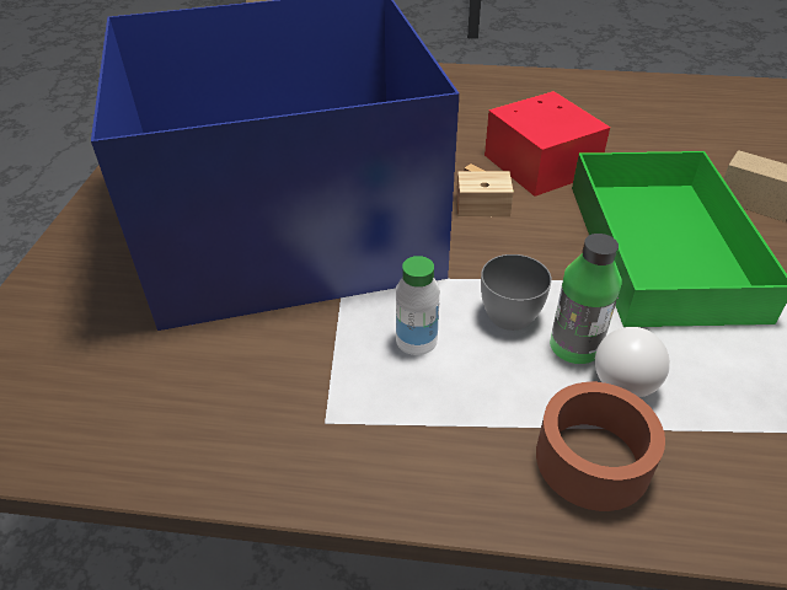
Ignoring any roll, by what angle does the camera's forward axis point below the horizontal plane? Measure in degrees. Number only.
43
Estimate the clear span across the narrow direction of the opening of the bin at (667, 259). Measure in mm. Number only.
156
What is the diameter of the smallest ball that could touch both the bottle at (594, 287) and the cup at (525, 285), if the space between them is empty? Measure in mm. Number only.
14
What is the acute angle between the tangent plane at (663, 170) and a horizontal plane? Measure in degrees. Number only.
90
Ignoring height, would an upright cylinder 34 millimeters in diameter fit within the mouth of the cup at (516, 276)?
yes
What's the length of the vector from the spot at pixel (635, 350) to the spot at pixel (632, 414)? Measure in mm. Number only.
58
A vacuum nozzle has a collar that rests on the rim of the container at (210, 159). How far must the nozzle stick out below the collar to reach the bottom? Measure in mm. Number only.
225
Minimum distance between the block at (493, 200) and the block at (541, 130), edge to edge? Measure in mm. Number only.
31
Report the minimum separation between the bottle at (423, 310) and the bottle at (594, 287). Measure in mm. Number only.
116
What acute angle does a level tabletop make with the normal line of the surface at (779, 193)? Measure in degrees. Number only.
0
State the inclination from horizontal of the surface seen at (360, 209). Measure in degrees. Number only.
90
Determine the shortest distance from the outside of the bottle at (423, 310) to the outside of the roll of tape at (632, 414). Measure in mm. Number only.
140
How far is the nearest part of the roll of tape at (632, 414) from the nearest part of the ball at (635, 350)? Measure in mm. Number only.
15
